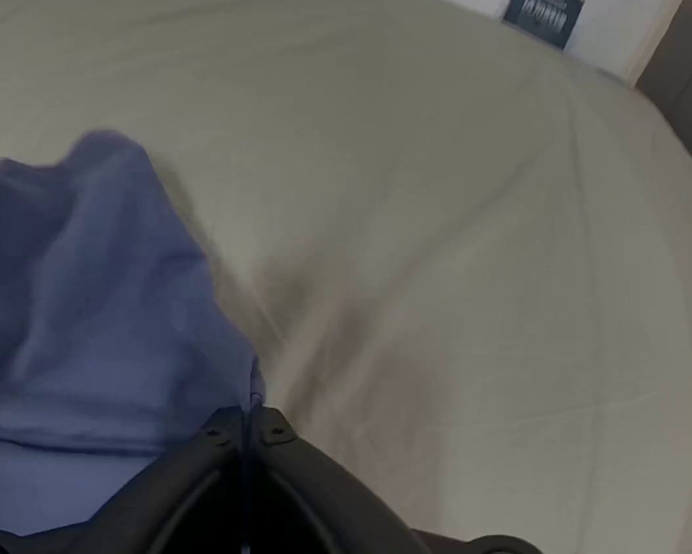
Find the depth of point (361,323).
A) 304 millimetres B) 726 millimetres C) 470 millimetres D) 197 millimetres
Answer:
D
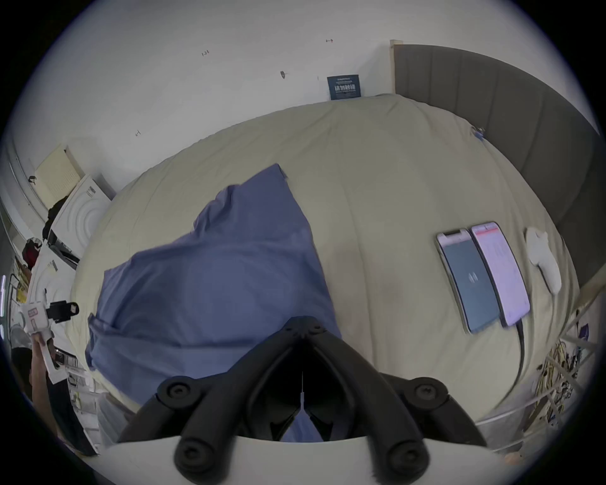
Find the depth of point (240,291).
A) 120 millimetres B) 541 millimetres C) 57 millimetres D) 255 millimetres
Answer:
D
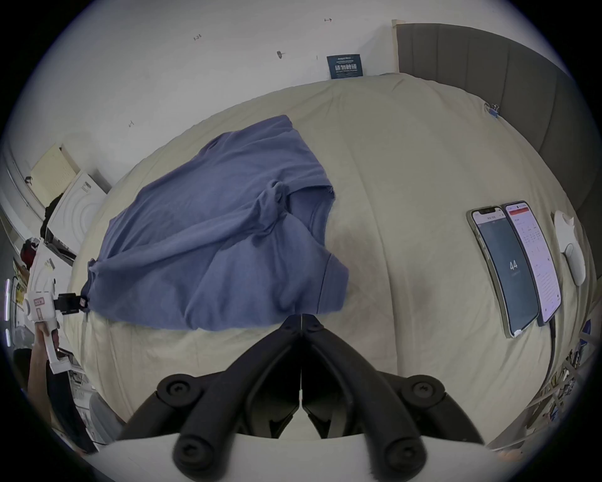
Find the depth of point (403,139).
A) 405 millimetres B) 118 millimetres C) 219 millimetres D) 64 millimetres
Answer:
C
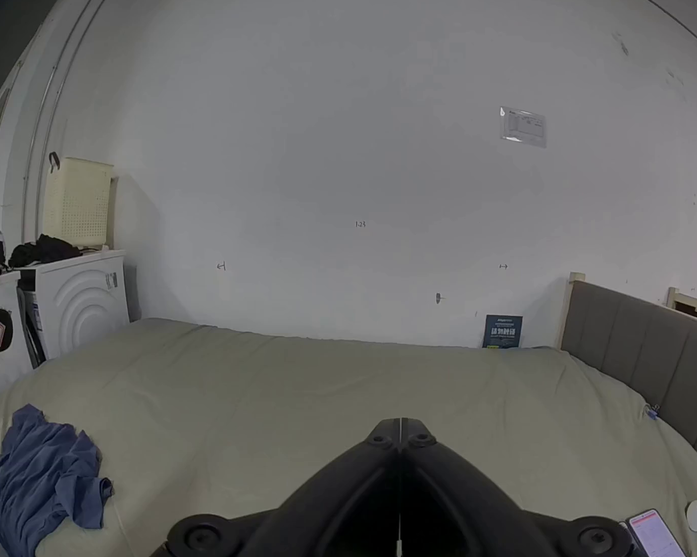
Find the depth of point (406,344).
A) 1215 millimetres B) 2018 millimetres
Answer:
A
